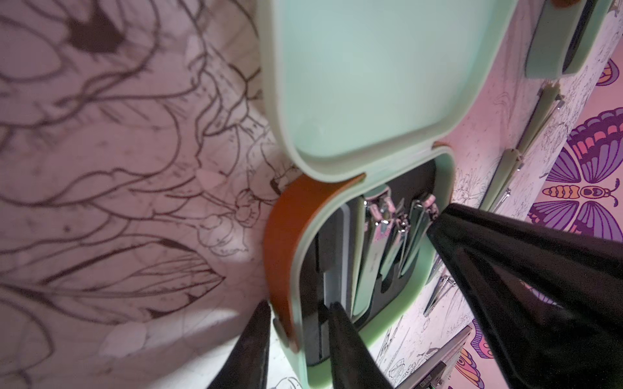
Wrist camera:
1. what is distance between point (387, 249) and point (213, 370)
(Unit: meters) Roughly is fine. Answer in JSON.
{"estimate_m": 0.09}
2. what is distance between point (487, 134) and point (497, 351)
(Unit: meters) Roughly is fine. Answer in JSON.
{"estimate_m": 0.15}
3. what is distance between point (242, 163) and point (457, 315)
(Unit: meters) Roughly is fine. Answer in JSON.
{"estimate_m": 0.49}
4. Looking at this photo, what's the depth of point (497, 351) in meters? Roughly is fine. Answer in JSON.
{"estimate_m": 0.10}
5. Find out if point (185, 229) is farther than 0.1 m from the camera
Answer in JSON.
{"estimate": false}
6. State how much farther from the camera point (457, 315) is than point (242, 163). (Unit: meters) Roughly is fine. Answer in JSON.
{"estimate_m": 0.32}
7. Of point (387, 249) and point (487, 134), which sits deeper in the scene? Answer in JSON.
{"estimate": "point (487, 134)"}
